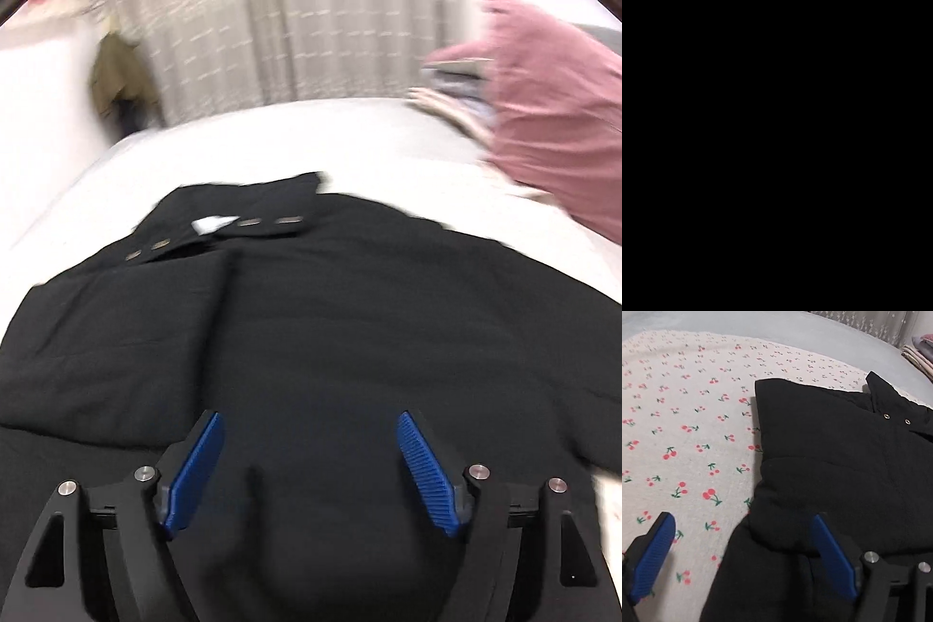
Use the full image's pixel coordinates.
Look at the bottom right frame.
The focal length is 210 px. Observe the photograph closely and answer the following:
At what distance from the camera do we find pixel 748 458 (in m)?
0.204

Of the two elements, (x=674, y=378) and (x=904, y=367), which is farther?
(x=904, y=367)

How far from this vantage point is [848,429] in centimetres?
22.5

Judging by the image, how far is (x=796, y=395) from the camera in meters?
0.246

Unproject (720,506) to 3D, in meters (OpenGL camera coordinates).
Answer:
(-0.046, -0.033, -0.164)

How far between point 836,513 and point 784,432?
0.304ft

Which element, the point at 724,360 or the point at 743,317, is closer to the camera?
the point at 724,360

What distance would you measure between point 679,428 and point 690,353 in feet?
0.690

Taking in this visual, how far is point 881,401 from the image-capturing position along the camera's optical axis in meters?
0.339

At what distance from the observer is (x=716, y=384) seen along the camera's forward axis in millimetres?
268

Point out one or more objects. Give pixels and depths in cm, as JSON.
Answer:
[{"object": "cherry-print sheet", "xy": [632, 424], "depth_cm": 18.8}, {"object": "collar", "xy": [887, 396], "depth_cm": 35.6}, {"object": "black coat", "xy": [869, 485], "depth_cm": 16.7}, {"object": "bed", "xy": [717, 312], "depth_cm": 59.0}]

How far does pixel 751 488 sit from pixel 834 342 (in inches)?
27.09

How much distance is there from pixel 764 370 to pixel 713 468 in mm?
222

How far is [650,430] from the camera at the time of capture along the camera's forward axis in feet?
0.622

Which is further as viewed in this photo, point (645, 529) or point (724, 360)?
point (724, 360)

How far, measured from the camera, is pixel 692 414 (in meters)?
0.221

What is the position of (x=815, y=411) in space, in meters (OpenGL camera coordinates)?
(0.044, 0.062, -0.231)

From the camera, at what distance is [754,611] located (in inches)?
4.25
